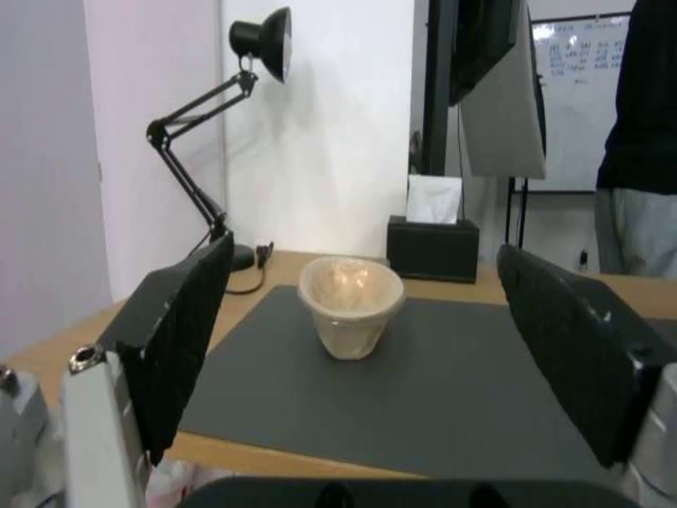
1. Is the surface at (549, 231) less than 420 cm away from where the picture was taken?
yep
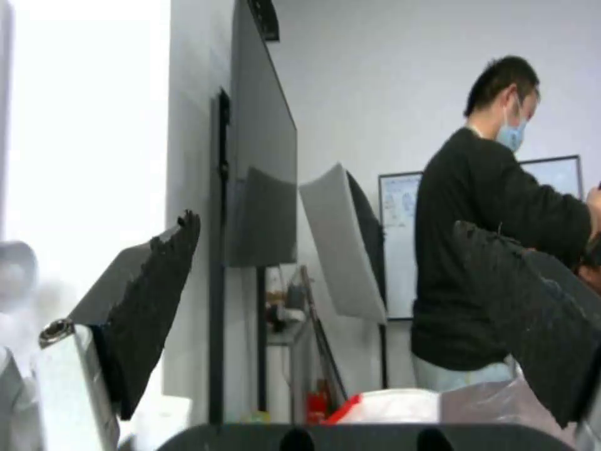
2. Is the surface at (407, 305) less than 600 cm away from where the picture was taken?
yep
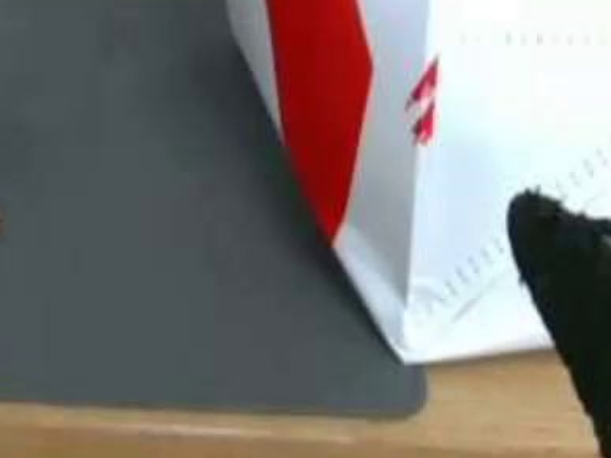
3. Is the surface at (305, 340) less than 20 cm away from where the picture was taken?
nope
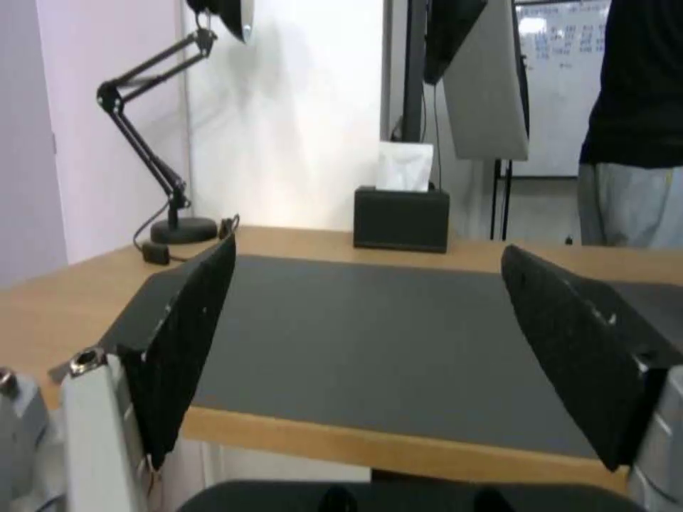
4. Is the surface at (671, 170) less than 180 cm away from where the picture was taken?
yep
